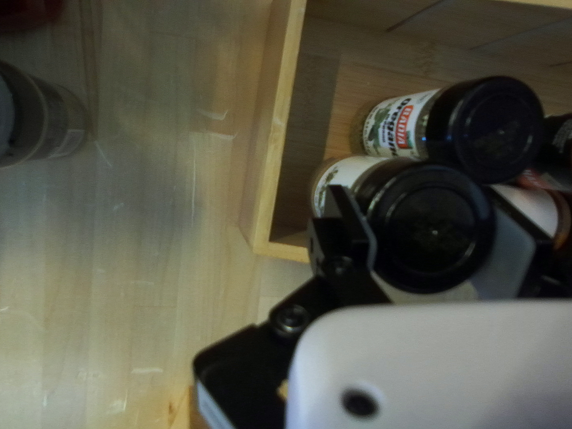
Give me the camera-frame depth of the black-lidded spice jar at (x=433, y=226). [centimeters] 14.0 centimeters.
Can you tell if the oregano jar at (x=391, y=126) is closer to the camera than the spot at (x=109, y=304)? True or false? True.
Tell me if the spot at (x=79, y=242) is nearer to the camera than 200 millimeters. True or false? False.
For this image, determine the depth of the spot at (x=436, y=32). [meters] 0.261 meters.
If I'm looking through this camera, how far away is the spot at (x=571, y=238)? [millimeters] 276 millimeters.
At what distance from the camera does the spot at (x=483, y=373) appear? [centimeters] 7.7 centimeters.
